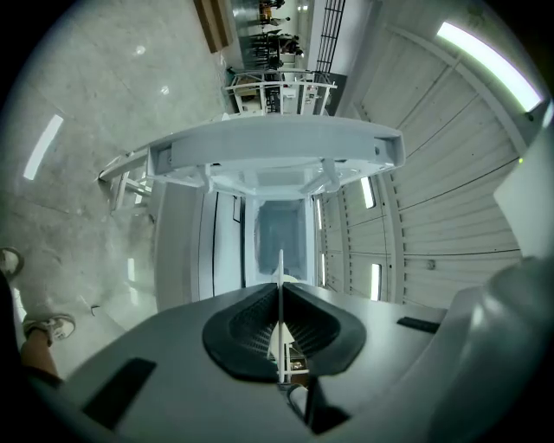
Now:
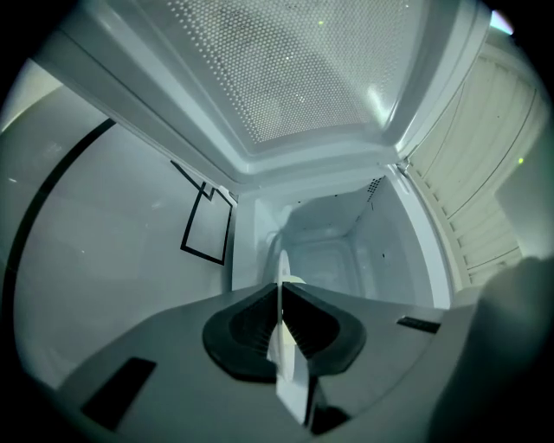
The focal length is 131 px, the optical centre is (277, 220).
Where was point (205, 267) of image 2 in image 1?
[236, 224]
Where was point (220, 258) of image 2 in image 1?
[239, 221]
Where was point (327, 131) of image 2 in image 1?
[281, 189]
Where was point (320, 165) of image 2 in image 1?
[279, 194]
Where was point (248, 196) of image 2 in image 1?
[251, 197]
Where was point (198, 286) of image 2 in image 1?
[236, 231]
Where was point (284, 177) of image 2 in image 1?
[266, 195]
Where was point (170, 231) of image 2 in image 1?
[231, 215]
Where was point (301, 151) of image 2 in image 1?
[273, 191]
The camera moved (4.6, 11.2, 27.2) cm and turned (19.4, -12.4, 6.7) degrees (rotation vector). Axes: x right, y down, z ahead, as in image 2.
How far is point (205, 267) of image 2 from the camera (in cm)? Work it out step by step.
Match in image 1: (236, 224)
Lens distortion: too large to triangulate
Depth by eye ≈ 12.7 cm
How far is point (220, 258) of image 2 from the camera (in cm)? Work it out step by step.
Match in image 1: (239, 221)
Lens distortion: small
Corrected for the turn = (239, 221) rotated by (-19.4, 12.4, -6.7) degrees = (270, 269)
Shift in x = 270 − 220 = 50 px
Pixels from centre = 270 − 277 = -7 px
Depth = (focal length × move right − pixels from centre × move ahead) ÷ shift = (131 × 4.6 − (-7) × 27.2) ÷ 50 = (602.6 − (-190.4)) ÷ 50 = 793 ÷ 50 = 15.9 cm
